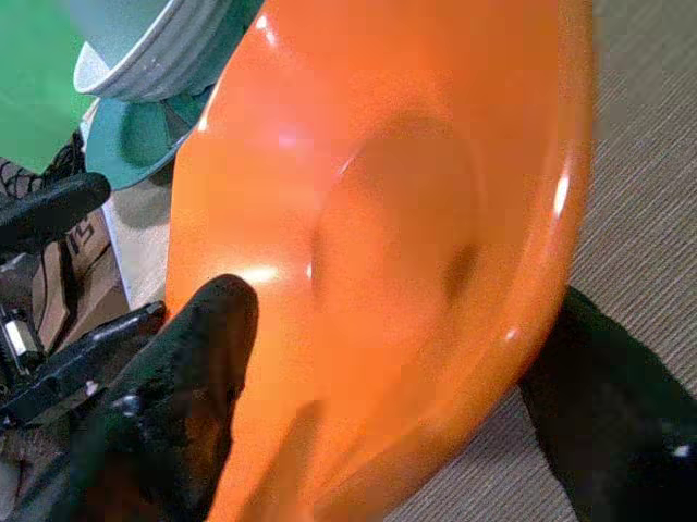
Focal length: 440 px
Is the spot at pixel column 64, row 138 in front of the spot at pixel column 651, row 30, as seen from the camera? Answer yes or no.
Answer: No.
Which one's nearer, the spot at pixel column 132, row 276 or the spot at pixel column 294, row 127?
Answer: The spot at pixel column 294, row 127, by the look of it.
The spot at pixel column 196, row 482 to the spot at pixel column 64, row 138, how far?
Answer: My estimate is 61.0cm.
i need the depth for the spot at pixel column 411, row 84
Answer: About 14.8cm.
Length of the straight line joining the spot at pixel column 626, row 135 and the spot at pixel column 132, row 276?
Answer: I'd say 28.2cm.
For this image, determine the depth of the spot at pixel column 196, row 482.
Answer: The spot at pixel column 196, row 482 sits about 6.6cm away.
